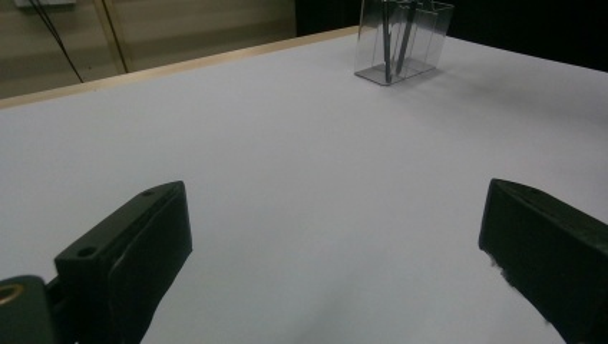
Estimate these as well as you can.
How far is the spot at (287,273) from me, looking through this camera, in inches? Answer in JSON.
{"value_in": 7.2}
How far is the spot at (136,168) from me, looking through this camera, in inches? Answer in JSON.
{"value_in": 10.1}
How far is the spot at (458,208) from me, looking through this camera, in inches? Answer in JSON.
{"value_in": 9.1}
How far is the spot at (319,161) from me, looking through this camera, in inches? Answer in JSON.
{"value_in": 10.7}
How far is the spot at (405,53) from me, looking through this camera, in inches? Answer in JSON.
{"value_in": 15.5}
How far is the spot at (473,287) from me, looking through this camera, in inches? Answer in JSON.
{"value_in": 7.1}
